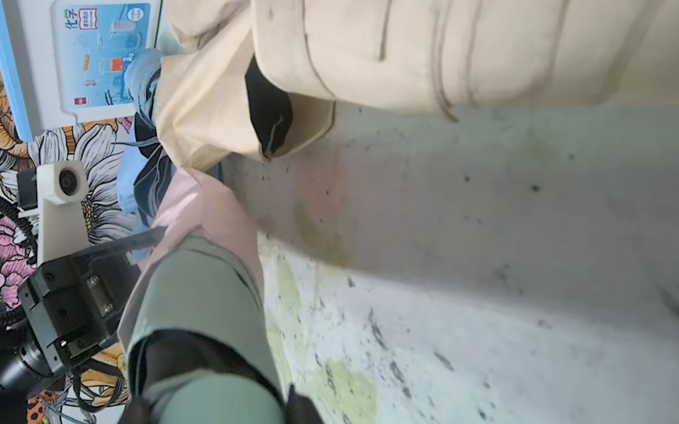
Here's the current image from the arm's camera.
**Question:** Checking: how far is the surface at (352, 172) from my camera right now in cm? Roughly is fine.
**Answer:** 20 cm

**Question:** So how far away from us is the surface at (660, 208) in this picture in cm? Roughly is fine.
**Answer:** 11 cm

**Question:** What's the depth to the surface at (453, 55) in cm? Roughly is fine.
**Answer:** 10 cm

